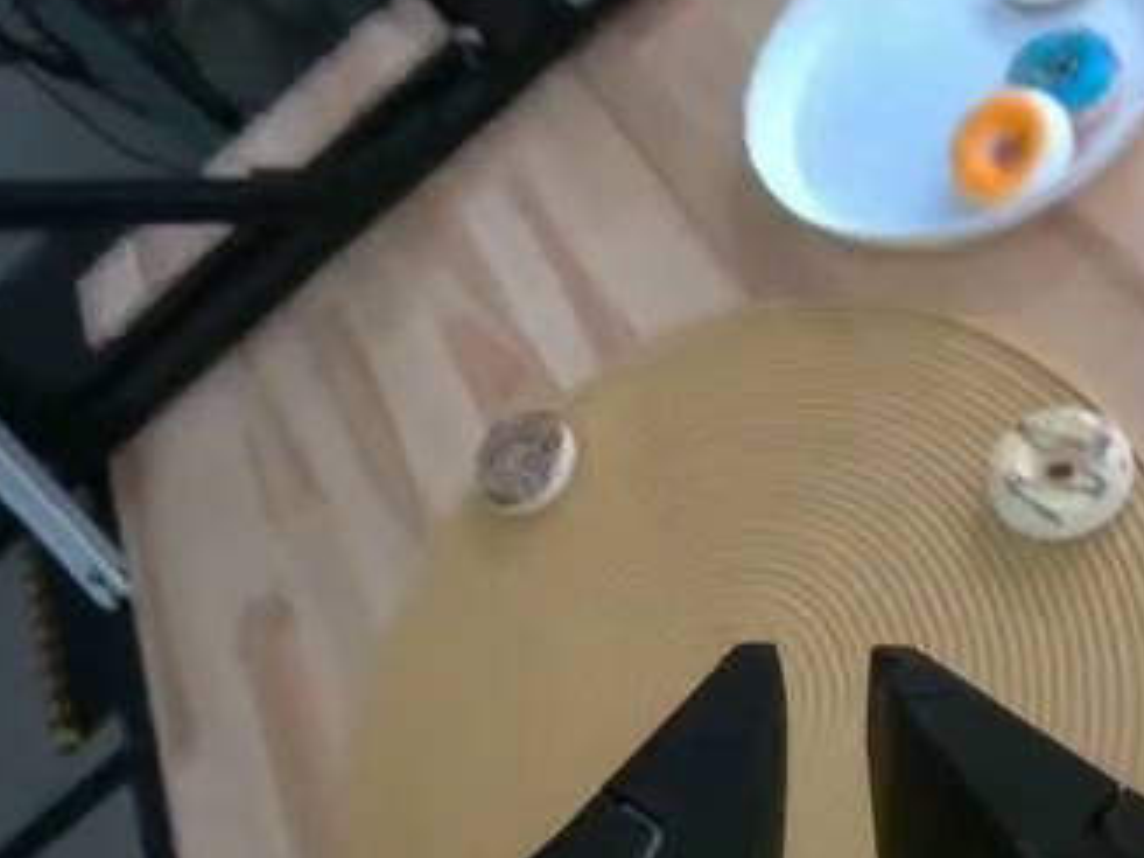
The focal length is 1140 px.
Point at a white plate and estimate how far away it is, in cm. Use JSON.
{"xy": [893, 43], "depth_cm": 53.4}
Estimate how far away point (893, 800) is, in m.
0.093
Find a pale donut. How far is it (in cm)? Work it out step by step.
Location: (1065, 467)
Edges: (991, 472), (1135, 472)
Span in the image = 1135 − 991 = 144 px
Physical span ≈ 4.8 cm
Distance from the camera = focal length × physical span / span in the image = 1140 × 4.8 / 144 = 38.0 cm
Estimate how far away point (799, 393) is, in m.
0.479
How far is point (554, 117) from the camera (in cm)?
63.8
